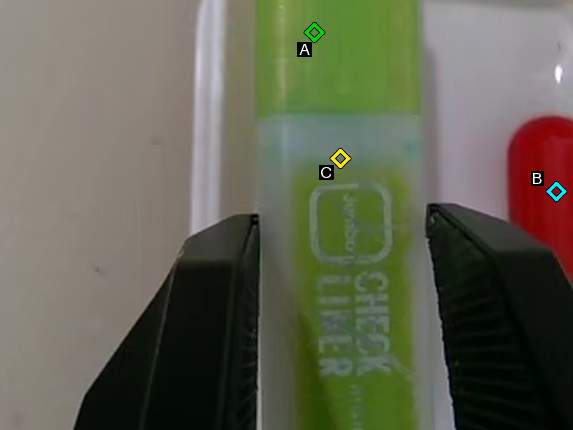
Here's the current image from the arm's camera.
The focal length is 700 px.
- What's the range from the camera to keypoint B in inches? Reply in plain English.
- 5.4 inches from the camera.
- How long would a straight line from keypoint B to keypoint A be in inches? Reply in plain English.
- Roughly 2.6 inches.
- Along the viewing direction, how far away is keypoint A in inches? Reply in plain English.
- That's 4.0 inches.
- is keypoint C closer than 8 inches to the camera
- yes
